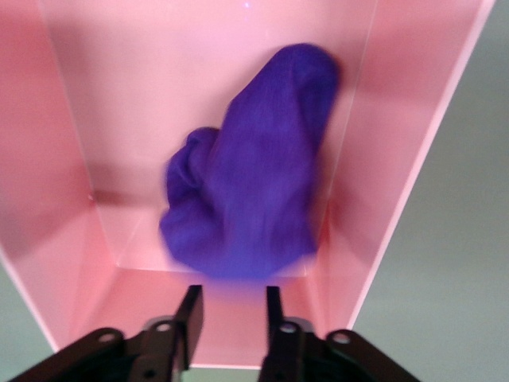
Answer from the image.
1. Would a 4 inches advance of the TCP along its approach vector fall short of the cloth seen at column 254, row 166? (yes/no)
no
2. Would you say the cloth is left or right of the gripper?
right
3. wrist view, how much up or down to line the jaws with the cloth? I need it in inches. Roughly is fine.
3 inches up
